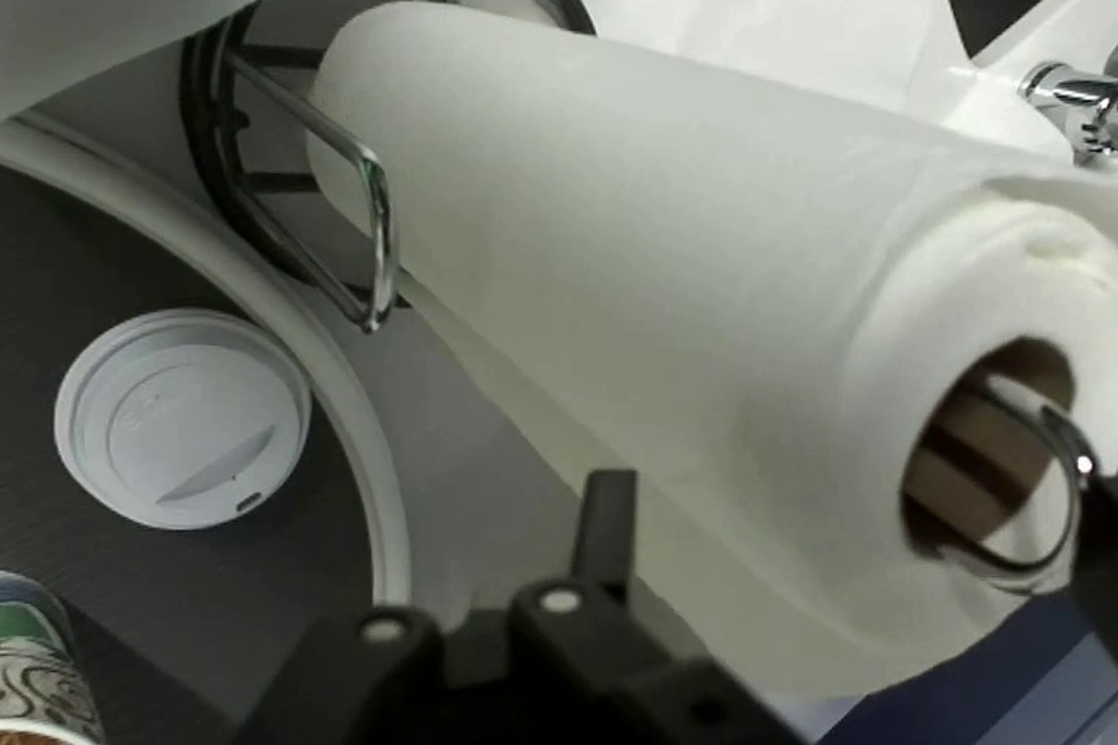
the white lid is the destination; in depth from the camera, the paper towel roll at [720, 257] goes farther
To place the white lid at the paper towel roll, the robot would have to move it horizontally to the right in the image.
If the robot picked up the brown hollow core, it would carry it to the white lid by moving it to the left in the frame.
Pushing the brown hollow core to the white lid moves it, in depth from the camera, farther
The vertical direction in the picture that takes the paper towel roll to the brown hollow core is down.
